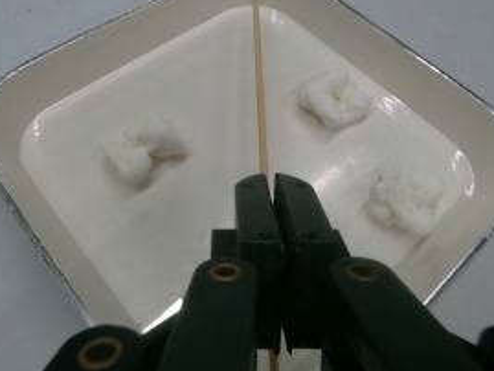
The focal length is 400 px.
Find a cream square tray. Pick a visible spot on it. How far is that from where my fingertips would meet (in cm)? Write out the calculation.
Where the fingertips would meet: pixel (263, 212), depth: about 11.4 cm
Cream square tray: pixel (162, 61), depth: about 17.1 cm
Ahead = object depth - fingertip depth = 17.1 - 11.4 = 5.7 cm
Right of the fingertips: about -3.9 cm
Down from the fingertips: about -6.1 cm
Total distance = sqrt(ahead^2 + right^2 + down^2) = sqrt(5.7^2 + (-3.9)^2 + (-6.1)^2) = 9.2 cm
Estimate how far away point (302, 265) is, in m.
0.076
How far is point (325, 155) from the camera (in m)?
0.152
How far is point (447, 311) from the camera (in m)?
0.128
